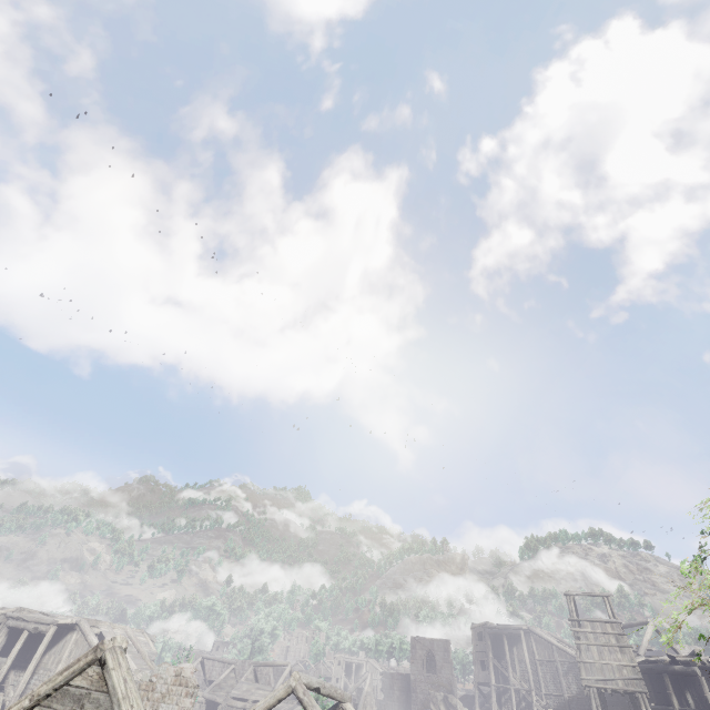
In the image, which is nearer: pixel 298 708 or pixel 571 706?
pixel 298 708

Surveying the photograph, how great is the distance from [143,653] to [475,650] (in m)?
38.3

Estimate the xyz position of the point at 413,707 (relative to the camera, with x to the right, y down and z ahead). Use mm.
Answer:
(8403, 50819, 51219)

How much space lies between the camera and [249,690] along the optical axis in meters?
37.2

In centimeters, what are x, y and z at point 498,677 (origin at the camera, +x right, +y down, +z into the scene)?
(1731, 3884, 4278)

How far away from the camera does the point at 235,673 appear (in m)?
42.1

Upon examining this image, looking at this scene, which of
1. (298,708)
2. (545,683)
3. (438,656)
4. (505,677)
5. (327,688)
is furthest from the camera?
(438,656)

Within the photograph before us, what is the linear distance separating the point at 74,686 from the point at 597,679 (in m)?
32.5

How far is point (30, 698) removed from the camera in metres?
7.29

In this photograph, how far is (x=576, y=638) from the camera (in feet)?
87.4

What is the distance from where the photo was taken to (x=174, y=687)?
15742 mm

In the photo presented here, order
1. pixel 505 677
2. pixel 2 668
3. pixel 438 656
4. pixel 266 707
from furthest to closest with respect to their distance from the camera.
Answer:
pixel 438 656 > pixel 505 677 > pixel 2 668 > pixel 266 707

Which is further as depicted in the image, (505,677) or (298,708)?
(505,677)

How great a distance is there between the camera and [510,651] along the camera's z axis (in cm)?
4394

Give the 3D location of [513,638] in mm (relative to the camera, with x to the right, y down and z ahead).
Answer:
(19802, 35506, 44469)

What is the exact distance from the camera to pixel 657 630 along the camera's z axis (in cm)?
3359

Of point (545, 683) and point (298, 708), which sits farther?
point (545, 683)

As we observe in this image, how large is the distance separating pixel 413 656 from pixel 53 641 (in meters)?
48.9

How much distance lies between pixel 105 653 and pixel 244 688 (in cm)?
4232

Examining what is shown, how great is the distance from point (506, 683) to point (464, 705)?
36.7ft

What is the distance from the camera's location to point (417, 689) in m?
52.3

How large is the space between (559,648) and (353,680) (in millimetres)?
52451

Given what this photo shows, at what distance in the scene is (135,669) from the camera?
27.2 metres
